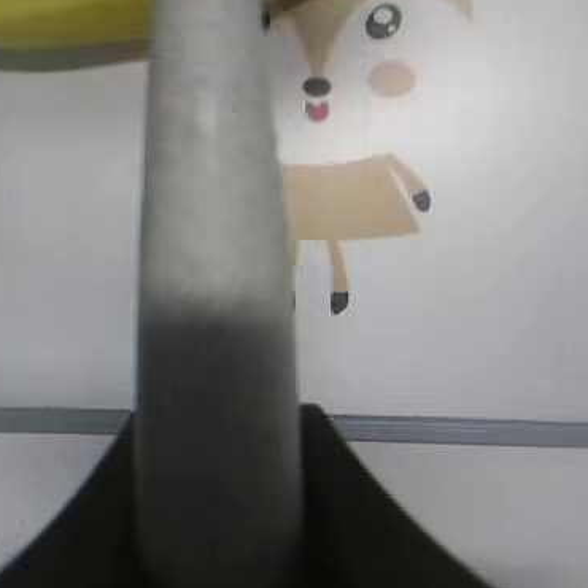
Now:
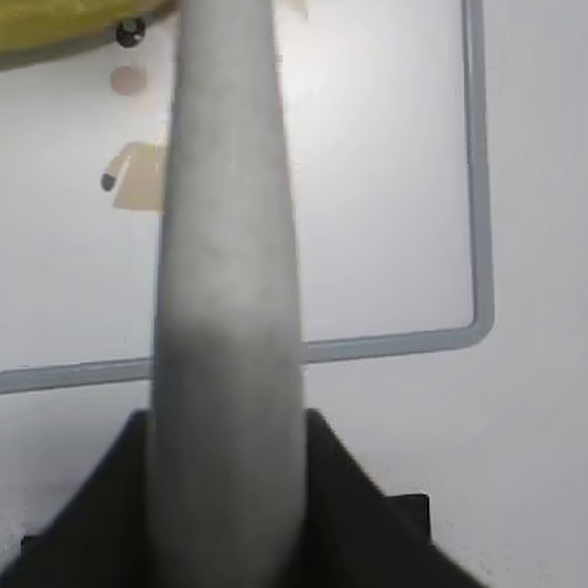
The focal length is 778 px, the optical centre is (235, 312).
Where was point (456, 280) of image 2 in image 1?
out of view
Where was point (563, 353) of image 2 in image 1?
out of view
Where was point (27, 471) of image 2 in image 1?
hidden
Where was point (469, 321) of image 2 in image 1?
out of view
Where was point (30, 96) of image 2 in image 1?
[129, 97]
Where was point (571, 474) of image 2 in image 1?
out of view
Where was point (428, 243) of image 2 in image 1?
out of view
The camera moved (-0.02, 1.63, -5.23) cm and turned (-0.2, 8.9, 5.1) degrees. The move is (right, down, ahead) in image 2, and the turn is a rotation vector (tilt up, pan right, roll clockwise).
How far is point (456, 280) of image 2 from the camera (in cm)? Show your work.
In image 1: out of view, so can't triangulate
Depth ≈ 29.3 cm
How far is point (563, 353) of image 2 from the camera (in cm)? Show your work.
In image 1: out of view, so can't triangulate
Depth ≈ 30.2 cm
